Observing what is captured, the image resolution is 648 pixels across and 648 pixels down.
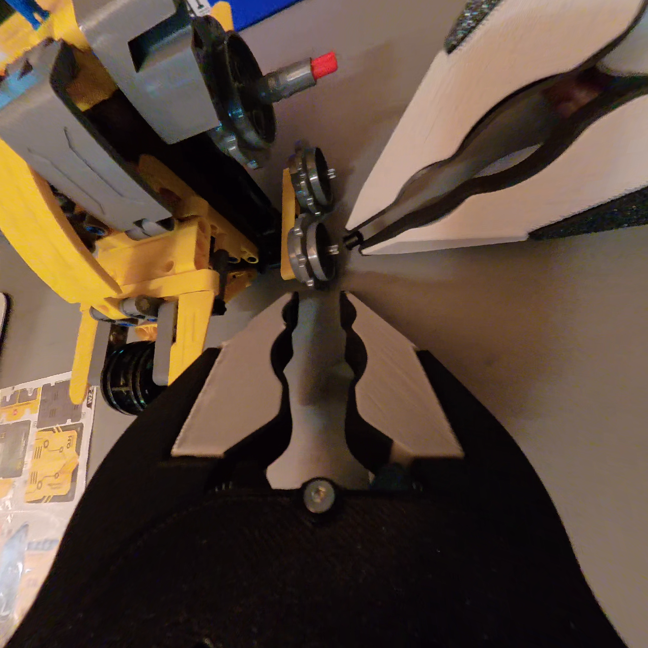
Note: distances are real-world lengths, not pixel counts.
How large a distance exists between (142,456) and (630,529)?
15.9cm

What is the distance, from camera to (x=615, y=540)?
0.097m

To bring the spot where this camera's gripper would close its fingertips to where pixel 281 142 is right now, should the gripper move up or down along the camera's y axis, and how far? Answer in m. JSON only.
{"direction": "up", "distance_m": 0.121}

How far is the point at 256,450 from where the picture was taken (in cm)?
6.6

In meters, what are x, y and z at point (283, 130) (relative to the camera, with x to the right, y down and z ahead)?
(-0.031, -0.146, 0.205)

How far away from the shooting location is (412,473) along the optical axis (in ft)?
0.206

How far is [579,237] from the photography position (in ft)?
0.404

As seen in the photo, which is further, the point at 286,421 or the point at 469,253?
the point at 469,253

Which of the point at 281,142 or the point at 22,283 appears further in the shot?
the point at 22,283

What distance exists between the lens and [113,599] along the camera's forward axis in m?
0.040

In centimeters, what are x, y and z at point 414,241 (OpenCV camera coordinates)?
(3.7, -3.3, 11.1)

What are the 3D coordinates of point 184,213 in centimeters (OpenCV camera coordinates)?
(-5.3, -4.2, 10.4)

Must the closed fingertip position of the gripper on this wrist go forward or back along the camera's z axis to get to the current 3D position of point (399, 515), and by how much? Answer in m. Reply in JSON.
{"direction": "back", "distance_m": 0.103}

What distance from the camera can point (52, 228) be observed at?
0.245 feet

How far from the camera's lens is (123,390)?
101 mm

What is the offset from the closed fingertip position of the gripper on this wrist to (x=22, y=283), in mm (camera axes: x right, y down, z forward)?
(-310, -27, 127)

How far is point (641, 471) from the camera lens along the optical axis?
0.099 m

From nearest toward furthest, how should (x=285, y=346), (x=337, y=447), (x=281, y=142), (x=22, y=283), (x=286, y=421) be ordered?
(x=286, y=421) → (x=285, y=346) → (x=337, y=447) → (x=281, y=142) → (x=22, y=283)

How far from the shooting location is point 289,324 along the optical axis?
114 millimetres

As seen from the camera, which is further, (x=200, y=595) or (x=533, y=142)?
(x=533, y=142)

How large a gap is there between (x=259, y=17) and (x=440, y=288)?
0.303 m

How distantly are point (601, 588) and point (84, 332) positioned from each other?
0.218 m

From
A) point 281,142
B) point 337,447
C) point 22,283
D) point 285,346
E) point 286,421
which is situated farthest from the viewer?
point 22,283

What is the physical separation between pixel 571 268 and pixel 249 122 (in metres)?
0.144

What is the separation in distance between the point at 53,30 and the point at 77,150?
0.028m

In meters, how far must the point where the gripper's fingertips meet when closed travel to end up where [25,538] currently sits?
0.272

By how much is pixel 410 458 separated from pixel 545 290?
0.361ft
